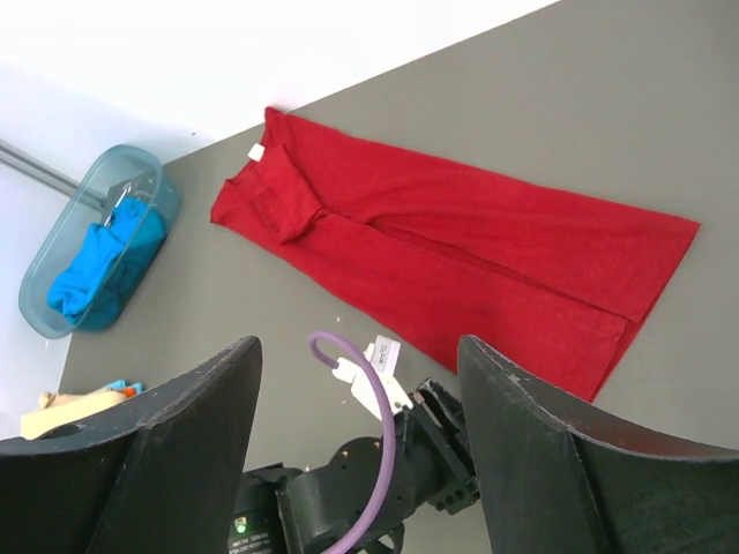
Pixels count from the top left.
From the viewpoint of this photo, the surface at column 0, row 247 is 33.1 inches away.
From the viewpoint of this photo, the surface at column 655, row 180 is 18.6 inches away.
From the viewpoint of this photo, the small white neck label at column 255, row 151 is 30.8 inches away.
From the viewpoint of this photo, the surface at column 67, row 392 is 31.4 inches away.
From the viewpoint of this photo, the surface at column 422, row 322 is 20.8 inches away.
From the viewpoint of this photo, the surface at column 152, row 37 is 25.8 inches away.
